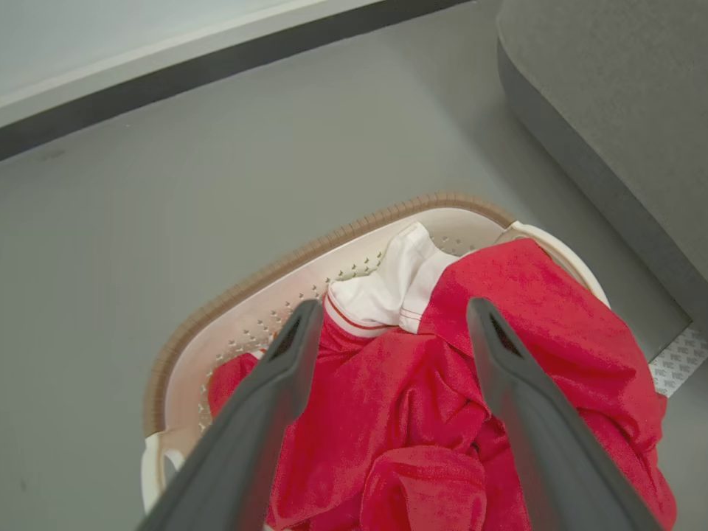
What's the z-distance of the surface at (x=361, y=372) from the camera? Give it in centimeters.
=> 27 cm
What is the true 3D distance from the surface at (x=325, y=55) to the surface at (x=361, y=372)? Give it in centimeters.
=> 50 cm
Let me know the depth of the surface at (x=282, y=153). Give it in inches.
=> 19 in
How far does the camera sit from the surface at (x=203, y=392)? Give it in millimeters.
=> 270 mm
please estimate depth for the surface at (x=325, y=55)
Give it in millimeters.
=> 561 mm
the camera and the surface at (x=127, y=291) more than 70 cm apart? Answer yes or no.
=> no
